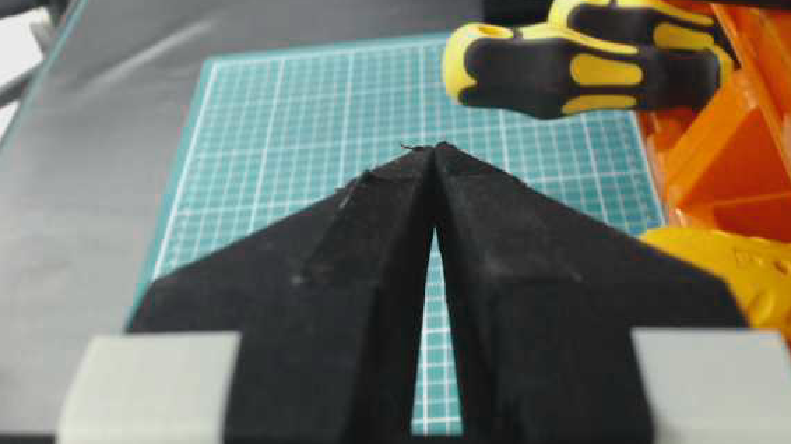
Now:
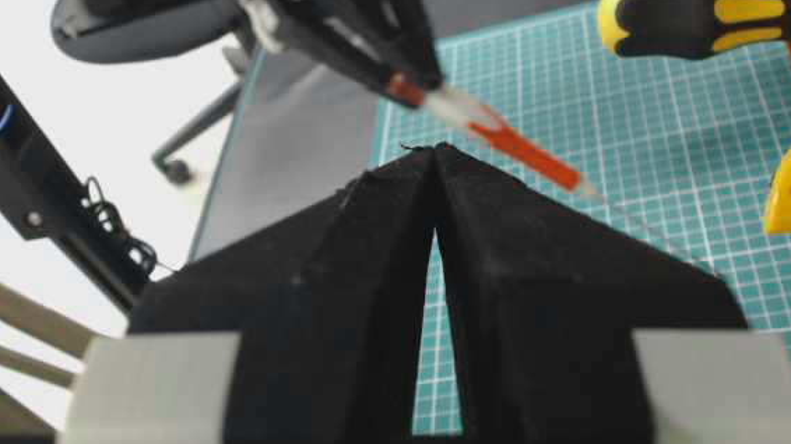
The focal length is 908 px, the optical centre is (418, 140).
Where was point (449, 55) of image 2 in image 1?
[274, 68]
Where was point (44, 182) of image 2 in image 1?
out of view
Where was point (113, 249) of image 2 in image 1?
out of view
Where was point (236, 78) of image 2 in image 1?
[39, 61]
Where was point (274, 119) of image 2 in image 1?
[67, 114]
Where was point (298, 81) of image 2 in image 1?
[100, 75]
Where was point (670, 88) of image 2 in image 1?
[501, 136]
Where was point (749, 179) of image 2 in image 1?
hidden
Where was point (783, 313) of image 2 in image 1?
hidden
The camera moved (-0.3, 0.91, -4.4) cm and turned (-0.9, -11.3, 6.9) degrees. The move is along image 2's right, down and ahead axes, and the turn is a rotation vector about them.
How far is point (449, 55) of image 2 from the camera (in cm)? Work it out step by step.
Match in image 1: (274, 68)
Lens distortion: small
Corrected for the turn = (274, 68) rotated by (0.9, 11.3, -6.9) degrees = (445, 62)
Parallax in y = 62 - 55 = 7 px, too small to triangulate
Estimated depth ≈ 65.2 cm
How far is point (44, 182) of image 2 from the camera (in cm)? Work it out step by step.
Match in image 1: out of view, so can't triangulate
Estimated depth ≈ 46.9 cm
